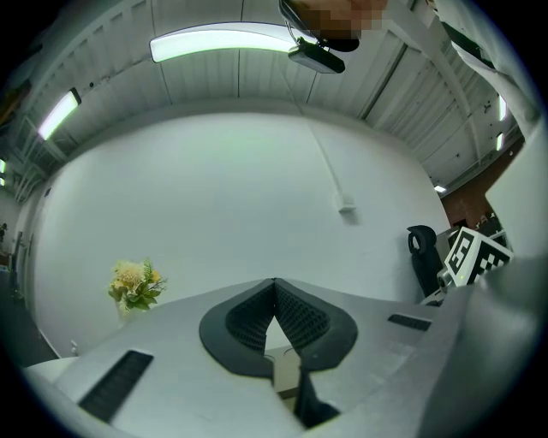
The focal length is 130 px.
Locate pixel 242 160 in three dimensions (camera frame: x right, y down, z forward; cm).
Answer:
(-16.1, -30.4, 64.6)

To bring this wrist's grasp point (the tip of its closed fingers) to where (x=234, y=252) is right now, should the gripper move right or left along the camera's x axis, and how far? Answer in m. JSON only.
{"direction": "left", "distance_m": 0.153}

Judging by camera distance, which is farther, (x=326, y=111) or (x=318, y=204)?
(x=326, y=111)

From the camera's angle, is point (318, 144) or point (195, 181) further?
point (318, 144)

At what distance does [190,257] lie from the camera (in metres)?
0.433

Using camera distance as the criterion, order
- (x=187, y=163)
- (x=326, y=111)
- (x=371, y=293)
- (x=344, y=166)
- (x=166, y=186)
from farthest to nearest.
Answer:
1. (x=326, y=111)
2. (x=344, y=166)
3. (x=187, y=163)
4. (x=166, y=186)
5. (x=371, y=293)

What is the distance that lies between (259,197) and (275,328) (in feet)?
1.731

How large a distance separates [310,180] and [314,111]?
3.197 ft

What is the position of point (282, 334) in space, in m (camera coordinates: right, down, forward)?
(0.033, 0.425, 0.369)

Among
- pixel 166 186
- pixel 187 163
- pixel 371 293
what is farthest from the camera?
pixel 187 163

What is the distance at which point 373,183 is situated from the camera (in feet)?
2.400

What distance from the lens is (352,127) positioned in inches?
40.81

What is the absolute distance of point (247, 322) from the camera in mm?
70

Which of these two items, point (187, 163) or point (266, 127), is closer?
point (187, 163)

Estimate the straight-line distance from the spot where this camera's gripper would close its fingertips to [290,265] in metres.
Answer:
0.388

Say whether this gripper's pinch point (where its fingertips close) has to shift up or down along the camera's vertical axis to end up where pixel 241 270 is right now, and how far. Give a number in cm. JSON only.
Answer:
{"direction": "down", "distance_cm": 14.2}

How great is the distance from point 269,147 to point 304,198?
15.11 inches

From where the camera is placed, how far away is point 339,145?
842 mm

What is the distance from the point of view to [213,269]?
0.429 meters

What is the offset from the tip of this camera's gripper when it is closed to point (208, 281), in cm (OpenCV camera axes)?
(-24.0, 17.7, 30.1)

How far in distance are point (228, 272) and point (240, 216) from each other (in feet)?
0.742

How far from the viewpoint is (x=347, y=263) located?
498mm

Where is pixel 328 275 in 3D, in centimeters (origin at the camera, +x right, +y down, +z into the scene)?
(22.3, 23.3, 47.1)

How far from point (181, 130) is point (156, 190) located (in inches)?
21.14

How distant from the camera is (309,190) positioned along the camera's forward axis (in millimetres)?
621

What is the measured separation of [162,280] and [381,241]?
40.49 inches

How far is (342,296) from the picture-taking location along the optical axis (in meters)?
0.428
